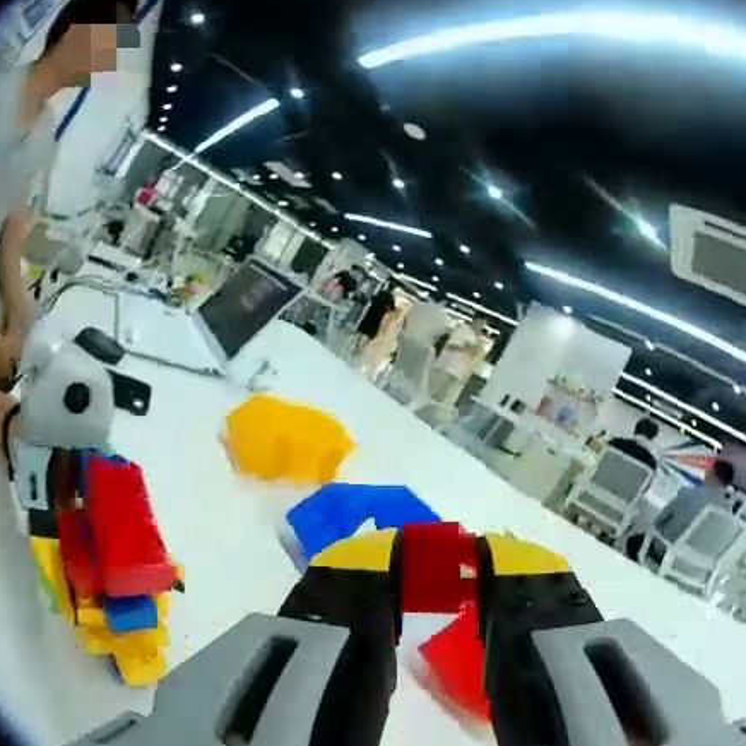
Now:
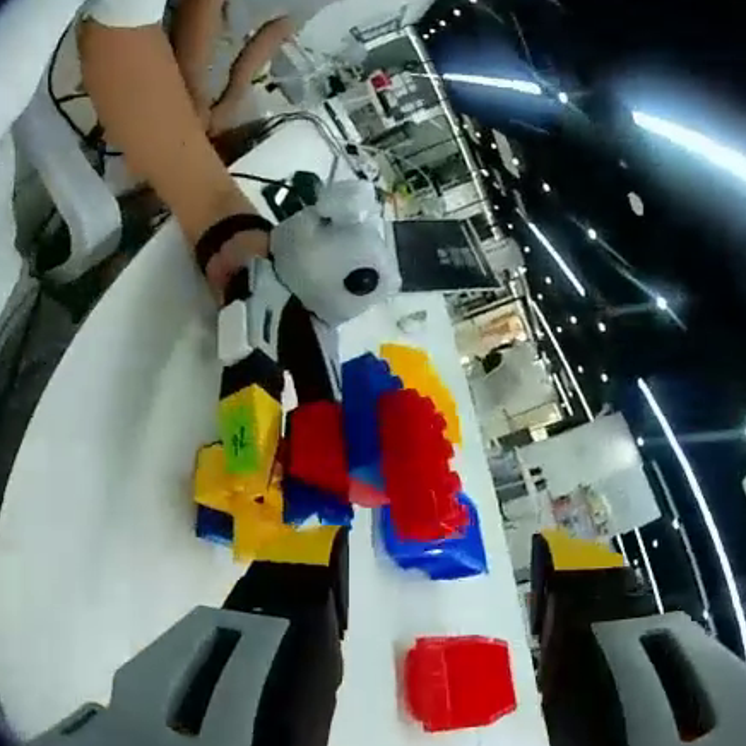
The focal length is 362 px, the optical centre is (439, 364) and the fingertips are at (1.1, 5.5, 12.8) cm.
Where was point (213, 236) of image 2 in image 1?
[4, 445]
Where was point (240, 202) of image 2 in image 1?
[7, 403]
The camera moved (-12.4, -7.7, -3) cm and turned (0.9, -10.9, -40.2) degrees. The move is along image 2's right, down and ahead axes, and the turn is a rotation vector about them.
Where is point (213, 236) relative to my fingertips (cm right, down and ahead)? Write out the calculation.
Match in image 1: (4, 445)
Lens distortion: too large to triangulate
Depth by eye ≈ 21.9 cm
Right of the camera ≈ -16.9 cm
Down from the camera ≈ -9.5 cm
From the fingertips = (right, down, depth) − fingertips = (-16.9, -9.5, 21.9) − (1.1, 5.5, 12.8) = (-18.0, -15.0, 9.1) cm
Would the fingertips close on that exact spot? no
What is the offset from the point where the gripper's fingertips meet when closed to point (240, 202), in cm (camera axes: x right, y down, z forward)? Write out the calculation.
Match in image 1: (7, 403)
Lens distortion: too large to triangulate
Depth by eye ≈ 23.3 cm
Right of the camera ≈ -15.7 cm
Down from the camera ≈ -12.8 cm
From the fingertips = (right, down, depth) − fingertips = (-15.7, -12.8, 23.3) − (1.1, 5.5, 12.8) = (-16.8, -18.3, 10.5) cm
Would the fingertips close on that exact spot? no
